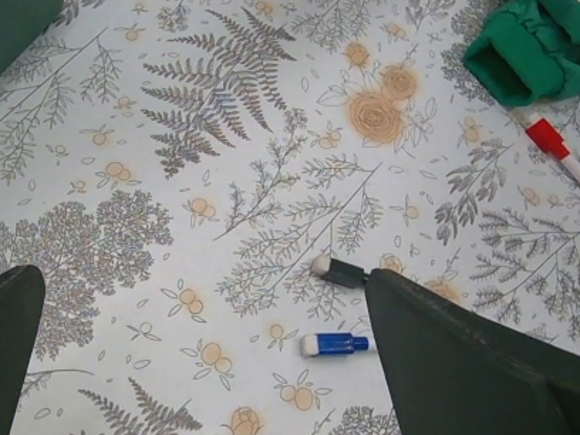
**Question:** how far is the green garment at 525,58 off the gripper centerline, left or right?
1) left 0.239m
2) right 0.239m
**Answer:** 2) right 0.239m

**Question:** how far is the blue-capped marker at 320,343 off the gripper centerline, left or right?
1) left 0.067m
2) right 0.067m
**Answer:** 2) right 0.067m

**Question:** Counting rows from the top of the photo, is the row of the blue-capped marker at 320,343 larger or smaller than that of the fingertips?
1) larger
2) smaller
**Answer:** 1) larger

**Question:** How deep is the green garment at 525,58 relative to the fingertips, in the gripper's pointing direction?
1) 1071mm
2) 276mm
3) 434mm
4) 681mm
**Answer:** 2) 276mm

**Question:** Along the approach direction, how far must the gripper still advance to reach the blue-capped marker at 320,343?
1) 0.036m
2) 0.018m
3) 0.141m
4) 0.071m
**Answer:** 4) 0.071m

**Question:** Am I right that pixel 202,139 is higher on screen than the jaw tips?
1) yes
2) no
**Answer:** 1) yes

